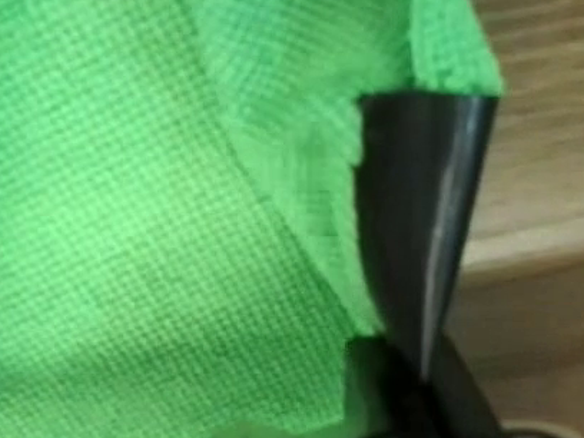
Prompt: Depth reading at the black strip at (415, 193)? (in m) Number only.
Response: 0.139

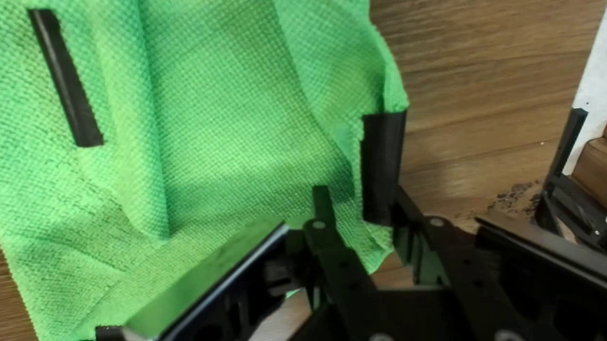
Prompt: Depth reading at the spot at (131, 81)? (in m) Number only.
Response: 0.125

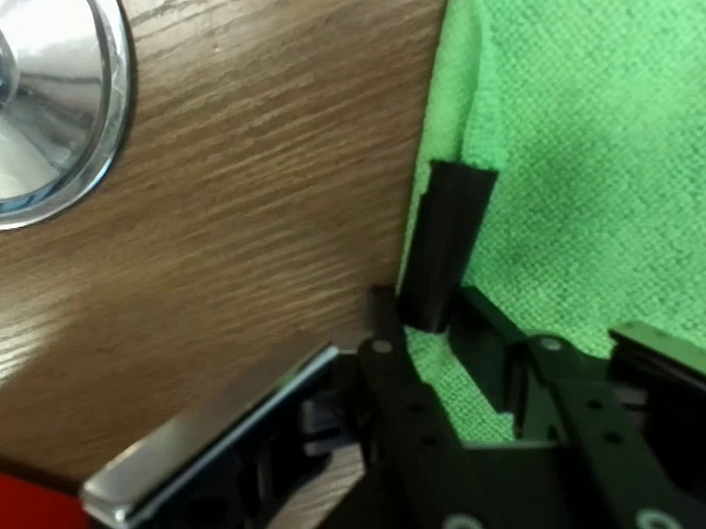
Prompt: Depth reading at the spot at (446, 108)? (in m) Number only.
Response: 0.158

